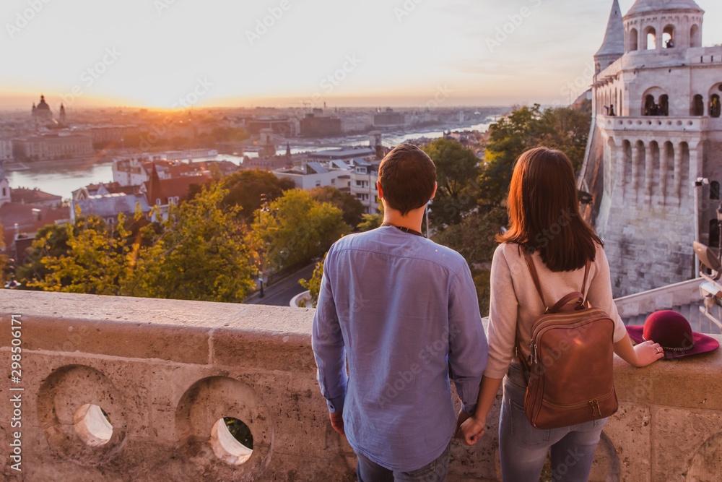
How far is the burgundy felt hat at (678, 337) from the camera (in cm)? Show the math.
Opposite edges: (626, 326), (718, 345)
Real size ~ 29.5 cm
Size in pixels = sqrt((718 - 626)**2 + (345 - 326)**2) = 94 px
Focal length ~ 580 px
Depth = focal length * real size / size in pixels = 580 * 29.5 / 94 = 182.0 cm
